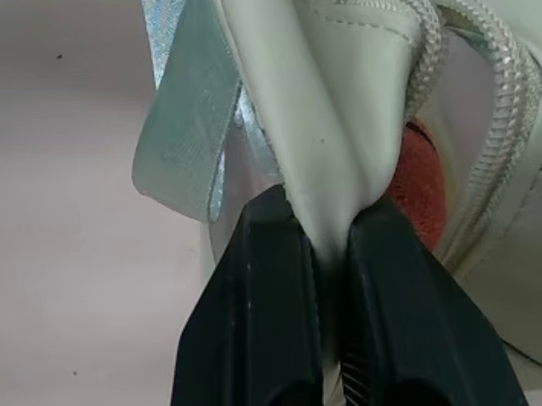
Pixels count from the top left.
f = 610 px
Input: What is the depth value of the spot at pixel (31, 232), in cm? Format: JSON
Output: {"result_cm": 24}
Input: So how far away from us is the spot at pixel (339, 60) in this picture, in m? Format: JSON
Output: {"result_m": 0.09}
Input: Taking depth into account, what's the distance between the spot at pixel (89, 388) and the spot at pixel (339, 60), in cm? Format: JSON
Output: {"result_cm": 17}
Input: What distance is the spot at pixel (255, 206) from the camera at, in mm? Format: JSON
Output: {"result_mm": 80}
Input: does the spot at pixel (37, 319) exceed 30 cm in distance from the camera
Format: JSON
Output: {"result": false}
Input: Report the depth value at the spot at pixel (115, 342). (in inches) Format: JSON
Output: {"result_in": 9}
